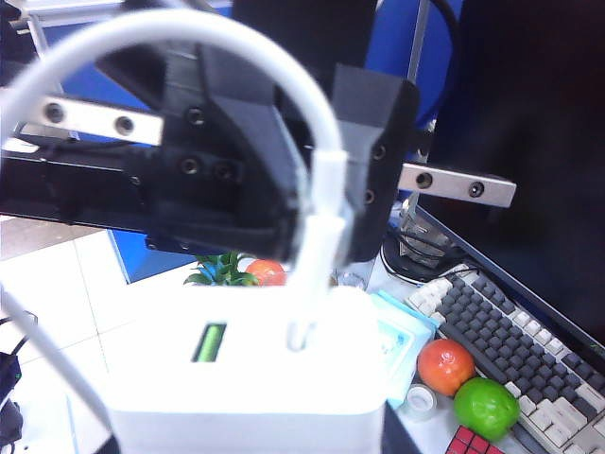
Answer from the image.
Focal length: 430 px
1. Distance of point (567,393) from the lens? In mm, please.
Close to 590mm.
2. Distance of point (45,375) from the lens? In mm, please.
Close to 648mm.
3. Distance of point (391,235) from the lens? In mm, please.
Close to 844mm.
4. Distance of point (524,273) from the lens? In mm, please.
Close to 546mm.
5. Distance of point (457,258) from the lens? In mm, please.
Close to 774mm.
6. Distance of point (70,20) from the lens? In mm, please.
Close to 518mm.
